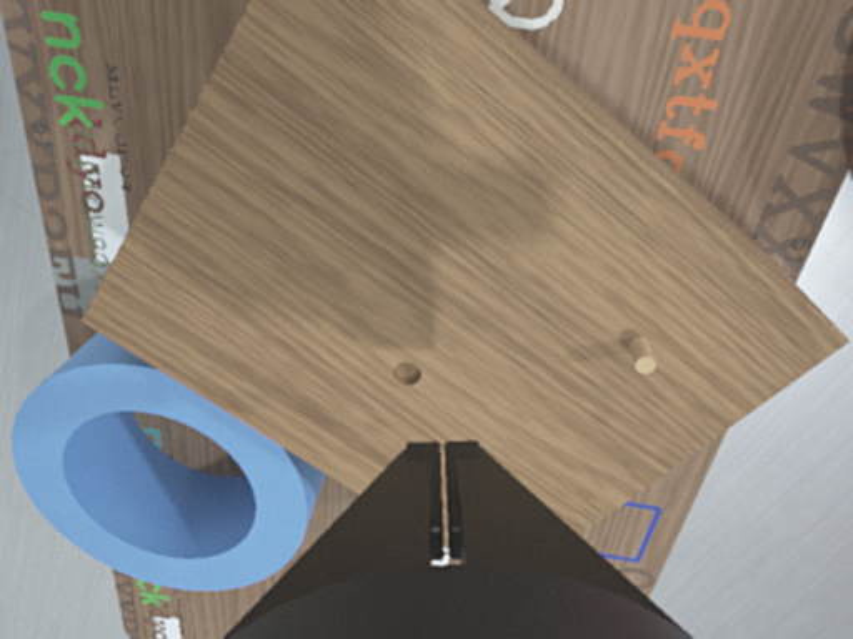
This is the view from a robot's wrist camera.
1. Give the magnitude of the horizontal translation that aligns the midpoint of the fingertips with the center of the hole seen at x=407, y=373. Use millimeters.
14 mm
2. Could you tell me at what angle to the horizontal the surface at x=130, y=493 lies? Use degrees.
90 degrees
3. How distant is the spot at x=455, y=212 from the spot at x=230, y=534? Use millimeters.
179 mm
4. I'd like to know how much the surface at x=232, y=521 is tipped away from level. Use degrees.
90 degrees
